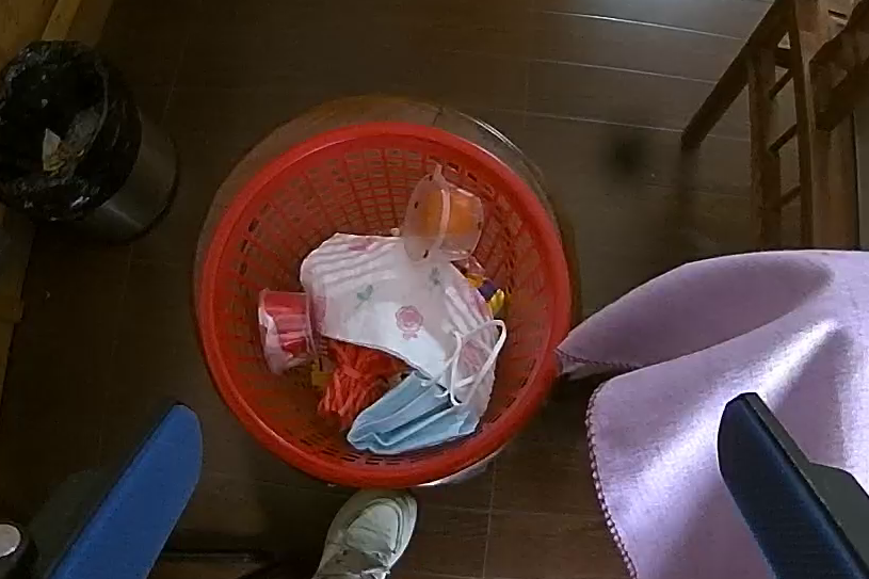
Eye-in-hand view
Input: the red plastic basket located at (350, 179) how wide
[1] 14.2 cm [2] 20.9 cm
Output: [2]
